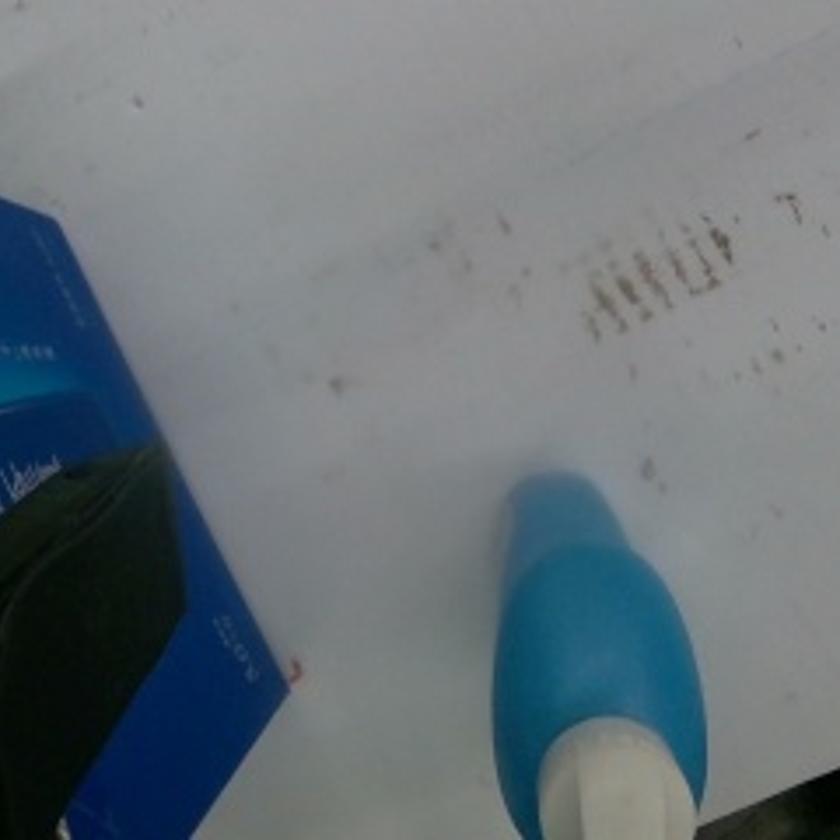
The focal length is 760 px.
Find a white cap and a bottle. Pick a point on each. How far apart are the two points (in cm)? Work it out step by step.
White cap: at (614, 789), depth: about 14.9 cm
Bottle: at (600, 708), depth: about 16.6 cm
Offset across the image: about 1.0 cm
Depth offset = 16.6 - 14.9 = 1.7 cm
Straight-line distance = sqrt(offset across the image^2 + depth offset^2) = sqrt(1.0^2 + 1.7^2) = 2.0 cm
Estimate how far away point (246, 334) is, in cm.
34.5
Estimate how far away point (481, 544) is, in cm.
34.6
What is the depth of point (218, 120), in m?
0.338
